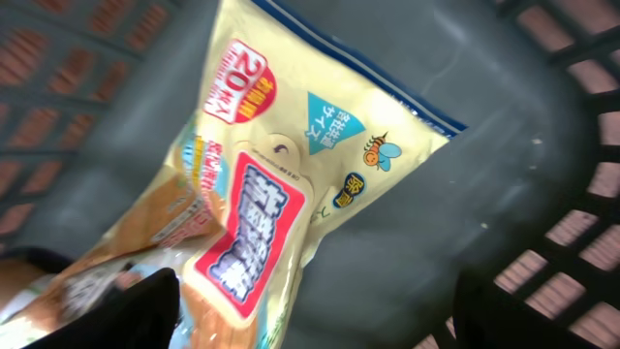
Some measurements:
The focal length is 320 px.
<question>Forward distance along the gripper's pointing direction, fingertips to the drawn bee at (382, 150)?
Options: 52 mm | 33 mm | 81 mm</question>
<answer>81 mm</answer>
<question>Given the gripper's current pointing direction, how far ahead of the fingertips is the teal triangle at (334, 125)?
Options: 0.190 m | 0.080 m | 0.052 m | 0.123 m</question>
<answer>0.080 m</answer>
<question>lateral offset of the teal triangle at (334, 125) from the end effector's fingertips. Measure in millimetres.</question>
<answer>12 mm right.</answer>
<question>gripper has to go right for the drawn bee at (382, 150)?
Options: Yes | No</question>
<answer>Yes</answer>
